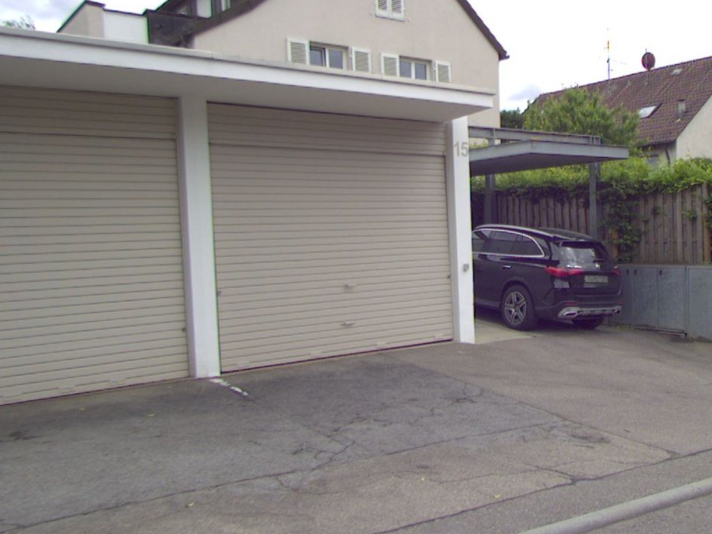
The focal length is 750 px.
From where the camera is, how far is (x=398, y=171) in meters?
10.3

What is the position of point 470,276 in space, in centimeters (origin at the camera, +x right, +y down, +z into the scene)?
(201, 16, 1301)

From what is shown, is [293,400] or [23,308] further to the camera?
[23,308]

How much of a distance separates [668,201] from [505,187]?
3.86m

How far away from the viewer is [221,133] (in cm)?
904

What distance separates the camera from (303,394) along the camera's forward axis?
7.70 m

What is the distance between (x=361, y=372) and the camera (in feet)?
28.3

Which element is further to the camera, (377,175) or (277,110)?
(377,175)

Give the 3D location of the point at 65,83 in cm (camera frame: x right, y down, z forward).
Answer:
(-284, -176, 811)

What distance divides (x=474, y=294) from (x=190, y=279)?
18.8ft

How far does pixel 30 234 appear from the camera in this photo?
8114mm

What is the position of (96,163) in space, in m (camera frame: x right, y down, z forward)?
(-2.64, -1.04, 8.41)

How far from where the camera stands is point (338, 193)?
32.3 ft

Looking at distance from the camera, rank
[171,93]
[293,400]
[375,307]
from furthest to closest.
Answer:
[375,307] > [171,93] > [293,400]

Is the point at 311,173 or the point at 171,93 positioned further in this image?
the point at 311,173

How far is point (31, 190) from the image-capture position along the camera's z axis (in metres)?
8.11

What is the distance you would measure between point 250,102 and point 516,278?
17.6 ft

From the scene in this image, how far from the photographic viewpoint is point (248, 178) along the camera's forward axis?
30.3 feet

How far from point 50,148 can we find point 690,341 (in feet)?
30.4

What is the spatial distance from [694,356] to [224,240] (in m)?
6.81

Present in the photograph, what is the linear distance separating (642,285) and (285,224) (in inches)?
263

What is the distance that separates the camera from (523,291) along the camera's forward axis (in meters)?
11.8

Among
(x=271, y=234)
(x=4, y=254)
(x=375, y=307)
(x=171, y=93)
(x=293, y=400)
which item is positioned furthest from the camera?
(x=375, y=307)
